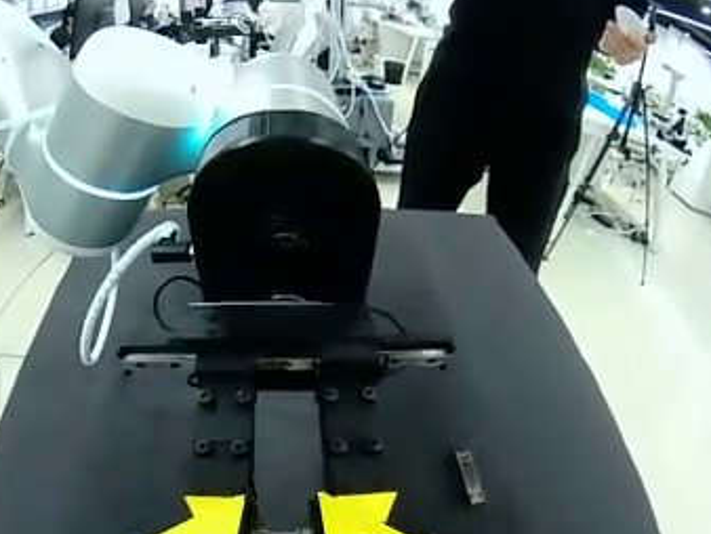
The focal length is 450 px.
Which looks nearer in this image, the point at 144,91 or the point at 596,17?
the point at 144,91

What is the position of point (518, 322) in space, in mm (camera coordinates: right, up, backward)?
(207, -64, -535)

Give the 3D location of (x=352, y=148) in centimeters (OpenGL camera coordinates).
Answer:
(0.0, 4.0, -14.5)

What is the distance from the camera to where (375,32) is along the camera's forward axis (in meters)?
4.925

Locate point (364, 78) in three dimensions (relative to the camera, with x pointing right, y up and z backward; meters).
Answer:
(0.083, 1.138, -2.517)

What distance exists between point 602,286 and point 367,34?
4.242 metres

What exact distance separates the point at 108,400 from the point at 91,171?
245 mm

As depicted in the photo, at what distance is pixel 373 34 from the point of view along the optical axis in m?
4.950

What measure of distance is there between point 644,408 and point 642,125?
5.177 feet

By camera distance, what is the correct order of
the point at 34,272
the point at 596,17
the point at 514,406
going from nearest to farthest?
the point at 514,406
the point at 596,17
the point at 34,272

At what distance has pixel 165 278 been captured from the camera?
532 millimetres

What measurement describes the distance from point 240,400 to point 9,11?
1.530 ft

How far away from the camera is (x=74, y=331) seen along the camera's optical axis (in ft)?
1.450

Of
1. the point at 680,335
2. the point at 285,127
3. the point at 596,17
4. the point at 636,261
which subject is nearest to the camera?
the point at 285,127

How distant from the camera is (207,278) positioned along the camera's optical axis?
16.0cm

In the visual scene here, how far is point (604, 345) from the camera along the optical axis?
1.715m

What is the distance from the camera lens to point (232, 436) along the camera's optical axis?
0.128 m

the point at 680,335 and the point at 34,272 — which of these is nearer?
the point at 34,272

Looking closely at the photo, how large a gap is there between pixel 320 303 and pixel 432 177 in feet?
3.054

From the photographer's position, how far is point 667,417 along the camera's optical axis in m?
1.428

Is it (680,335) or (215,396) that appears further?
(680,335)

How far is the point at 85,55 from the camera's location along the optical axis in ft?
0.754

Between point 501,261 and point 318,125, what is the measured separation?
1.791ft
